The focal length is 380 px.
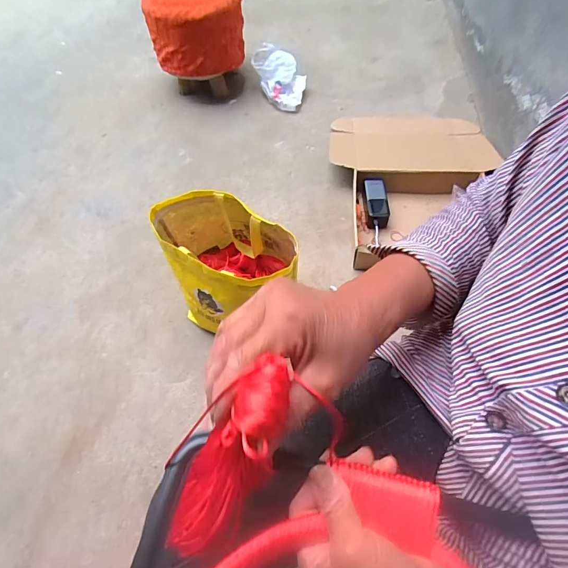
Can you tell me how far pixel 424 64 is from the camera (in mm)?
1281

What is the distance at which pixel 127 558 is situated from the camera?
662 mm

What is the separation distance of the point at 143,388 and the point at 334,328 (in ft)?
2.201

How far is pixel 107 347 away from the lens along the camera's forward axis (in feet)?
2.836

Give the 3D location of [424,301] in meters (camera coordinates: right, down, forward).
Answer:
(0.120, 0.015, 0.326)

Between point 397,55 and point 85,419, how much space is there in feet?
4.664

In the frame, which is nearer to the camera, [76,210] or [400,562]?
[400,562]

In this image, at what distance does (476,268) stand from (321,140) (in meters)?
0.897

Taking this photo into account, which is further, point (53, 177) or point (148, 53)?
point (148, 53)

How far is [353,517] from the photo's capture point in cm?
26.5

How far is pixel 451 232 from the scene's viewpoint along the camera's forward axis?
0.363 meters

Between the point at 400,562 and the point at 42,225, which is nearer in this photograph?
the point at 400,562

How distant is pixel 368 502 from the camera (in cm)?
29.3

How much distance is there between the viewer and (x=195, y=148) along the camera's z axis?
1.147m

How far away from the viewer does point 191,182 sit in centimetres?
109.6

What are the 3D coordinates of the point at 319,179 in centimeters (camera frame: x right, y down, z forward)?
(10.1, -30.0, 109.3)

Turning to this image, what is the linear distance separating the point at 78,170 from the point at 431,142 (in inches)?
41.95

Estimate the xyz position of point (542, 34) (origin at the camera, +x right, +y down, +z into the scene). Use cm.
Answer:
(56.5, -54.6, 82.1)

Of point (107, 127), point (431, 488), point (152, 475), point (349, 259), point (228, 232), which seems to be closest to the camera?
point (431, 488)

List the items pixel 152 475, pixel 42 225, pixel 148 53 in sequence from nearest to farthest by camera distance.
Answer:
1. pixel 152 475
2. pixel 42 225
3. pixel 148 53

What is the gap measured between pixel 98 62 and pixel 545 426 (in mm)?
1717

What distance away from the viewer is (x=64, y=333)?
0.882 meters

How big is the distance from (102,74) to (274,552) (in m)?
1.671
